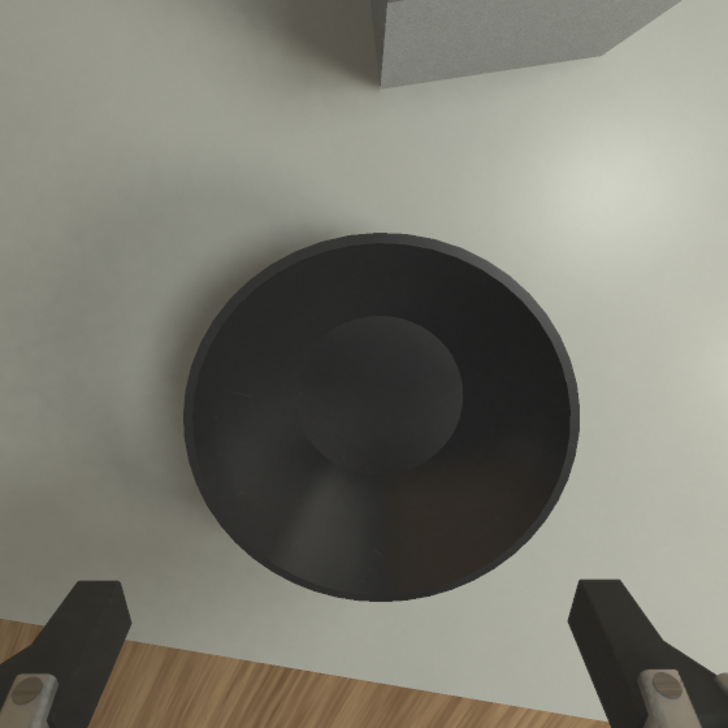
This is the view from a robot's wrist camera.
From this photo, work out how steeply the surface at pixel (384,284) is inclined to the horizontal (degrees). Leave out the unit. 51
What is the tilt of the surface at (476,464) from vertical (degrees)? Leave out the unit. 40
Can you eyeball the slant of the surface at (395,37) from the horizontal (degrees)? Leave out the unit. 90
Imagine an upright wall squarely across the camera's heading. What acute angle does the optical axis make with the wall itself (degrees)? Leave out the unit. 16
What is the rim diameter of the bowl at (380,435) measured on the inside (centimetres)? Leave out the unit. 11.7
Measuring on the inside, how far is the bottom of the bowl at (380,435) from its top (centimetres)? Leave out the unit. 3.5
